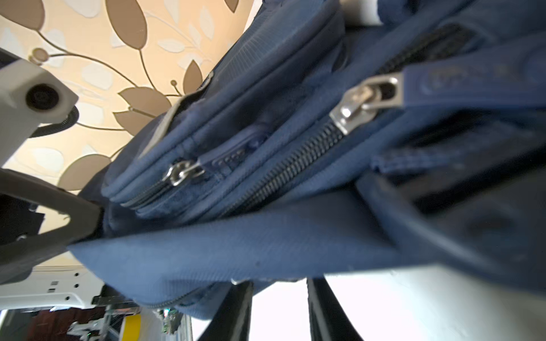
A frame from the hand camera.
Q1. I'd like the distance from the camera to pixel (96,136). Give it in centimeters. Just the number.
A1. 55.7

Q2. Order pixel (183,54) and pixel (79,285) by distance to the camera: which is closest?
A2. pixel (79,285)

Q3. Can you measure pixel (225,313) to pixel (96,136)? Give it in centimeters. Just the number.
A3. 72.3

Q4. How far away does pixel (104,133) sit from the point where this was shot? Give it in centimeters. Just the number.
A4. 56.3

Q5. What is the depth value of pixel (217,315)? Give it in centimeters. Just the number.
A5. 6.3

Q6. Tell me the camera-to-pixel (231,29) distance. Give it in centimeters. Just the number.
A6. 62.3

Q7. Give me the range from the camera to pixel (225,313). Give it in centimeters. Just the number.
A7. 6.3

